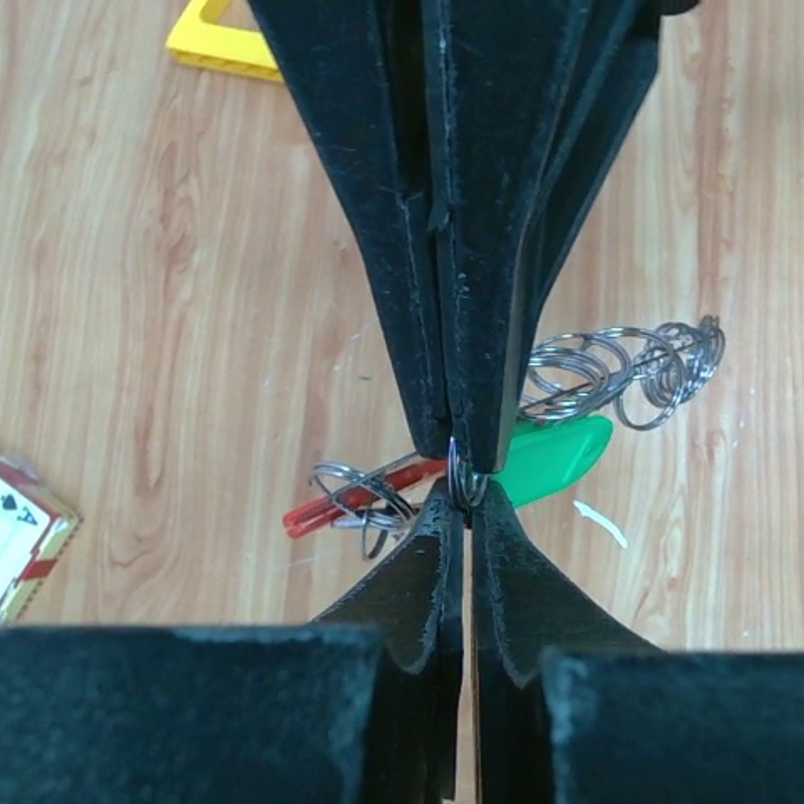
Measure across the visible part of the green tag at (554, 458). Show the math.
Physical size ~ 1.6 cm
Endpoints: (551, 424), (558, 491)
Size in pixels = sqrt((558 - 551)**2 + (491 - 424)**2) = 67 px
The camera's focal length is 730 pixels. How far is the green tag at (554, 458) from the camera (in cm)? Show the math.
Depth = focal length * physical size / size in pixels = 730 * 1.6 / 67 = 17.4 cm
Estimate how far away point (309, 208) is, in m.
0.414
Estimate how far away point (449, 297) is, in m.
0.093
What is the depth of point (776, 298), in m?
0.370
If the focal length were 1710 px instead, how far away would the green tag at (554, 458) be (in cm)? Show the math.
Depth = focal length * physical size / size in pixels = 1710 * 1.6 / 67 = 40.8 cm
